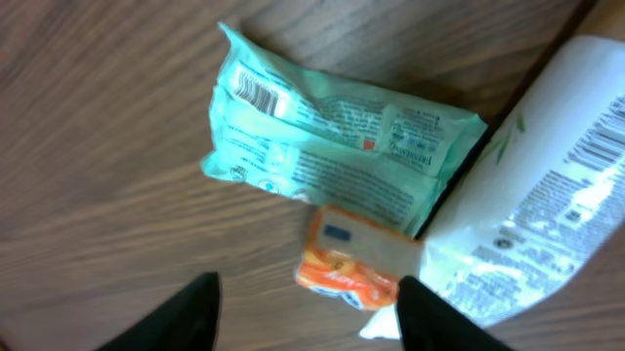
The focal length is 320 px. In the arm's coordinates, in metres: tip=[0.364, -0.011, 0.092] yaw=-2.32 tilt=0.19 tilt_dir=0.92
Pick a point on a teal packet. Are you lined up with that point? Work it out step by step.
Teal packet: pixel (326, 139)
Going straight down, the gripper lands at: (336, 184)
Offset right in the image ≈ -0.006 m
Offset up in the image ≈ 0.023 m
Image right, in the arm's axes = (cos(yaw), sin(yaw)) = (cos(-2.32), sin(-2.32)) = (-0.681, -0.732)
Image up, in the arm's axes = (-sin(yaw), cos(yaw)) = (0.732, -0.681)
Move = offset right * image right + offset up * image up = -0.006 * (-0.681, -0.732) + 0.023 * (0.732, -0.681) = (0.021, -0.011) m
Goal = tip + move = (0.364, -0.011) + (0.021, -0.011) = (0.385, -0.022) m
Length of the move = sqrt(0.021^2 + (-0.011)^2) = 0.024 m
Lined up (within 0.02 m)? 0.024 >= 0.02, so no
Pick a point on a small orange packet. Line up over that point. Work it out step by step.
Small orange packet: pixel (358, 256)
Going straight down, the gripper lands at: (336, 184)
Offset right in the image ≈ 0.014 m
Offset up in the image ≈ -0.030 m
Image right, in the arm's axes = (cos(yaw), sin(yaw)) = (cos(-2.32), sin(-2.32)) = (-0.681, -0.732)
Image up, in the arm's axes = (-sin(yaw), cos(yaw)) = (0.732, -0.681)
Move = offset right * image right + offset up * image up = 0.014 * (-0.681, -0.732) + (-0.030) * (0.732, -0.681) = (-0.031, 0.010) m
Goal = tip + move = (0.364, -0.011) + (-0.031, 0.010) = (0.333, -0.001) m
Length of the move = sqrt((-0.031)^2 + 0.010^2) = 0.033 m
Lined up already (within 0.02 m)? 0.033 >= 0.02, so no
